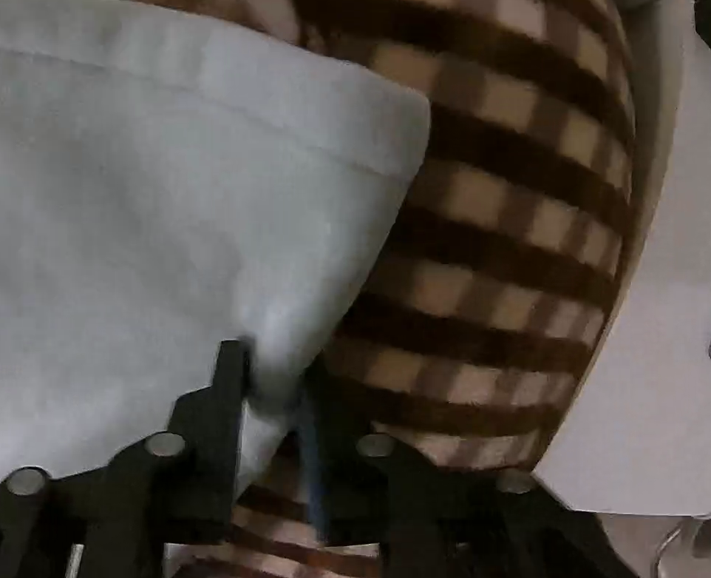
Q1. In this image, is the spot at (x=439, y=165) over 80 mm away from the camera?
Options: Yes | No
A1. Yes

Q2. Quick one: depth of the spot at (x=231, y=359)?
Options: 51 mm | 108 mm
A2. 108 mm

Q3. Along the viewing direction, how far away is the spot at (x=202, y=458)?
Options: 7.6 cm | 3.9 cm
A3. 7.6 cm

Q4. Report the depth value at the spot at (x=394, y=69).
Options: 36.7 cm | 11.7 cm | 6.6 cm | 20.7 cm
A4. 11.7 cm

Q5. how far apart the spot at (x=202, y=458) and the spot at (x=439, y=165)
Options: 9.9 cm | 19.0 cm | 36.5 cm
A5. 9.9 cm

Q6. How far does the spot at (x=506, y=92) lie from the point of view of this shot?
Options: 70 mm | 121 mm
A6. 121 mm

